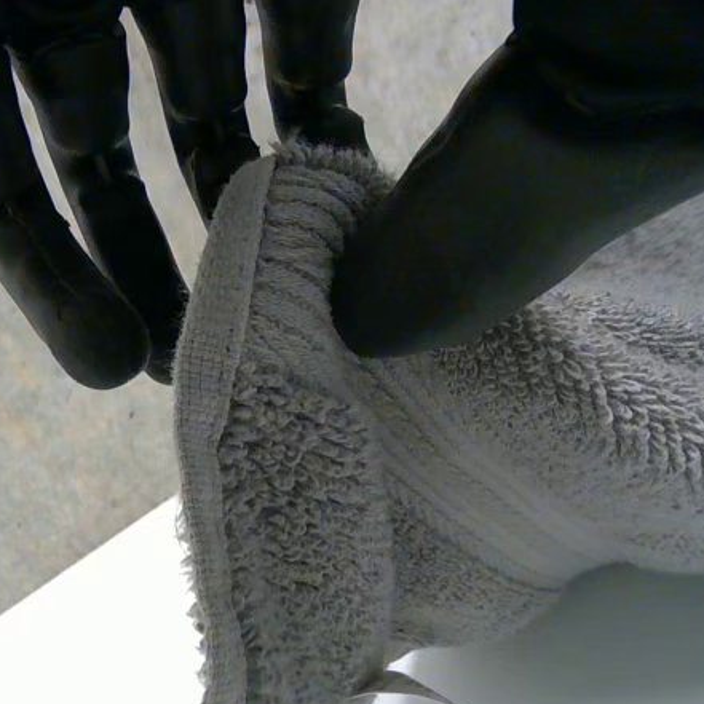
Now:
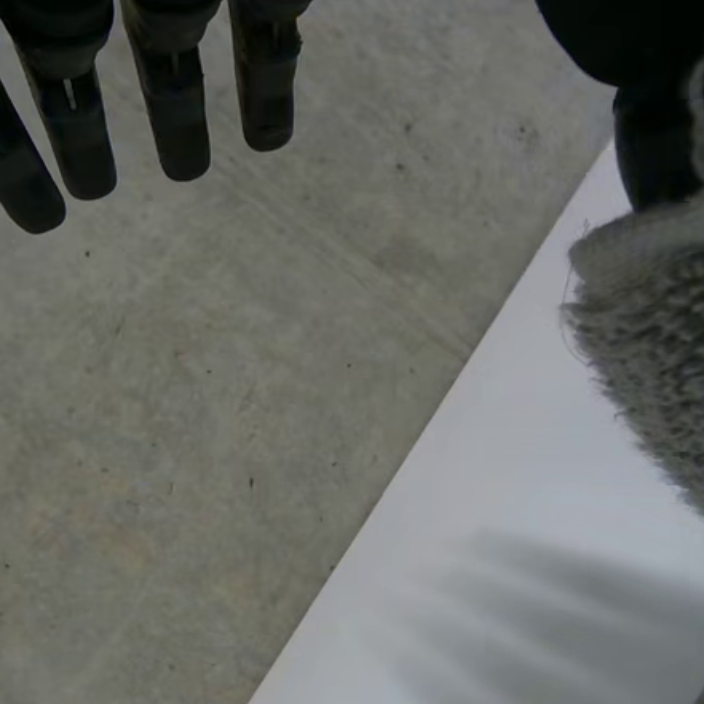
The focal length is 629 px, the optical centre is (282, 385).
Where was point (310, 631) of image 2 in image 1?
[130, 536]
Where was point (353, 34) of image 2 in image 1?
[350, 106]
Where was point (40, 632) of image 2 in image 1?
out of view
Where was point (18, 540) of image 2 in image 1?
out of view
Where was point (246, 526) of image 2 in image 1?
[114, 444]
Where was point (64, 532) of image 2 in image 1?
out of view
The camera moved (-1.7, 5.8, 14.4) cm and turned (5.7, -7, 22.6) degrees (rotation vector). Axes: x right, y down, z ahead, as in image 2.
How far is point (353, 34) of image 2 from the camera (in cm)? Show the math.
Same point in image 1: (350, 106)
Lens distortion: small
With the camera's turn undone = (350, 106) rotated by (-5.7, 7, -22.6) degrees = (325, 155)
Shift in y = 155 − 34 = 121 px
Pixels from centre = 155 − 385 = -230 px
Depth = (focal length × move down − pixels from centre × move ahead) / shift = (629 × 5.8 − (-230) × 14.4) / 121 = (3648.2 − (-3312)) / 121 = 6960.2 / 121 = 57.5 cm
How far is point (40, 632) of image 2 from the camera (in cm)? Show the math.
Same point in image 1: out of view, so can't triangulate
Depth by eye ≈ 47.6 cm
